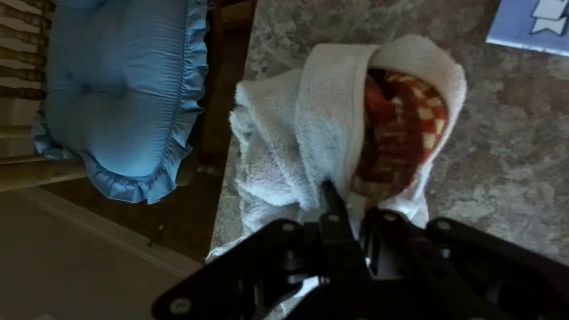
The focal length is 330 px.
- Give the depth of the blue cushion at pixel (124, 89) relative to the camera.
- ~52.9cm
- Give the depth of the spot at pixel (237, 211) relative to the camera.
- ~29.8cm
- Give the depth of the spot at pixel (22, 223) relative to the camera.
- ~106.3cm
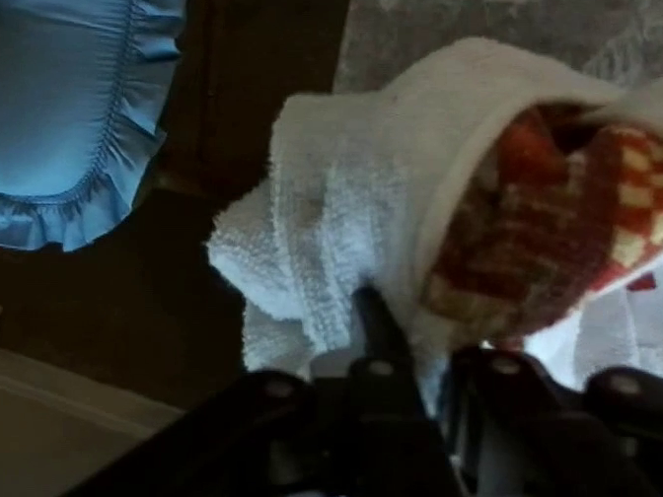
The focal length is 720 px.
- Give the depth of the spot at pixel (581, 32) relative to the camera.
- ~33.3cm
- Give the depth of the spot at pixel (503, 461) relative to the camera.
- ~11.5cm
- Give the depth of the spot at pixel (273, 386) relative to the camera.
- ~11.9cm
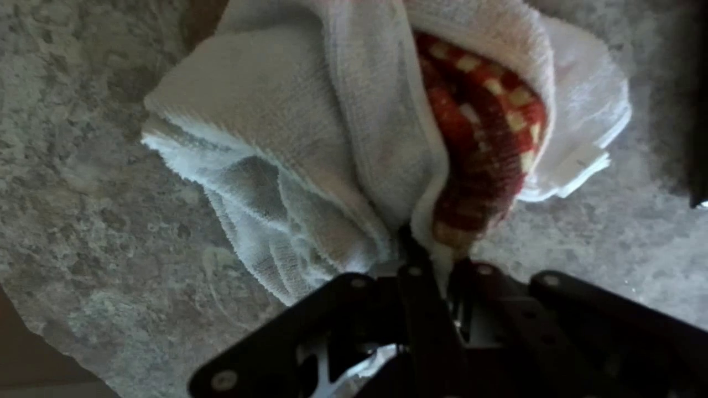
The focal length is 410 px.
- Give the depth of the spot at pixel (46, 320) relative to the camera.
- ~28.2cm
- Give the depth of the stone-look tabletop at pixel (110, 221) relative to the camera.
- ~24.5cm
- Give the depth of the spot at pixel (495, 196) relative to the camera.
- ~13.8cm
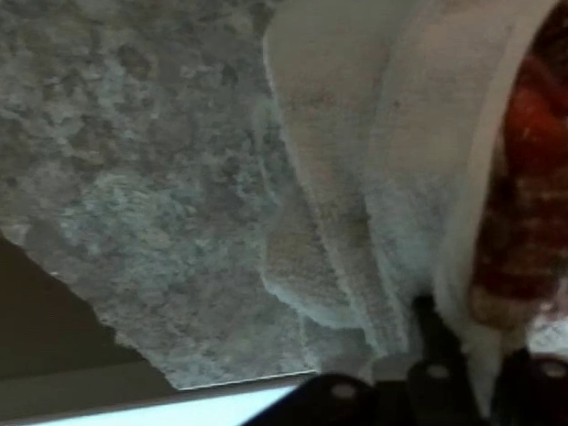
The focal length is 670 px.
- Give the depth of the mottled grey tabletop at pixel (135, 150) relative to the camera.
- ~33.6cm
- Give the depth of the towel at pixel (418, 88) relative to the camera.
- ~15.9cm
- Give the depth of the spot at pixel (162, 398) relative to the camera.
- ~48.1cm
